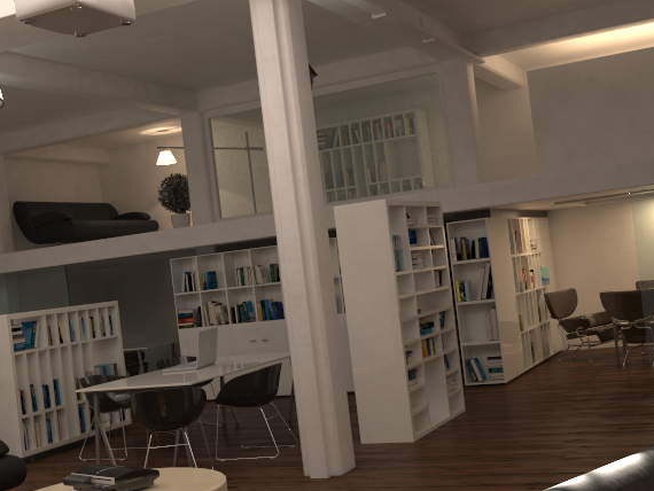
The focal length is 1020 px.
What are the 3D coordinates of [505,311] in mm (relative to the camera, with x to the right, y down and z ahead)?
(2695, 1002, 15557)

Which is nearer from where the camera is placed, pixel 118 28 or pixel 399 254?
pixel 399 254

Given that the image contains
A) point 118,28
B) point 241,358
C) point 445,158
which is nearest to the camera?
point 118,28

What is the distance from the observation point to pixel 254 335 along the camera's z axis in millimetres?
16796

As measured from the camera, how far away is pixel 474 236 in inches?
615

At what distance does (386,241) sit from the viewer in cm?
1133

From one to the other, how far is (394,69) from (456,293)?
3.70 meters

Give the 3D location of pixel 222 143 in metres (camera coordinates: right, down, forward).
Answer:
(-1.83, -1.77, 17.69)

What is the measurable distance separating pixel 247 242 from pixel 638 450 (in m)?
9.09

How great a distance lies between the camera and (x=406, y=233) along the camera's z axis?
11.9 metres

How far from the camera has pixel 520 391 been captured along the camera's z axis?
14.3 metres

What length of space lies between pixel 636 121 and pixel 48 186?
12.3 metres

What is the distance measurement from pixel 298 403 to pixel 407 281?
2.54 metres

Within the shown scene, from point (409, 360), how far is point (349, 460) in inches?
85.6

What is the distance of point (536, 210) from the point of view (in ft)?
60.5

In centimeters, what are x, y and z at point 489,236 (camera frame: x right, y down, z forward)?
(239, -12, 1520)

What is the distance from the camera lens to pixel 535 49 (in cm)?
1768

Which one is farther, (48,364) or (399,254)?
(48,364)

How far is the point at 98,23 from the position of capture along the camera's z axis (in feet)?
24.4

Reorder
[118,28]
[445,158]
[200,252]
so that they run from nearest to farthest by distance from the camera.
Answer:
[118,28]
[445,158]
[200,252]

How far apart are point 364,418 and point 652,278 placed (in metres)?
5.14

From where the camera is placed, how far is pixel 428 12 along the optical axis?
1401cm
